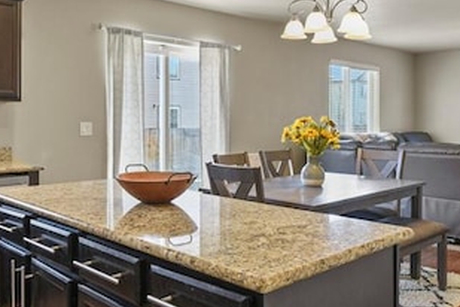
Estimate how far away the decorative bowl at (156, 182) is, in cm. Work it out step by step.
Edge pixels: (115, 177), (190, 186)
Real span ≈ 29.8 cm
Span in the image = √((190 − 115)² + (186 − 177)²) = 76 px
Focal length ≈ 490 px
Distance from the camera = focal length × real span / span in the image = 490 × 29.8 / 76 = 192.1 cm
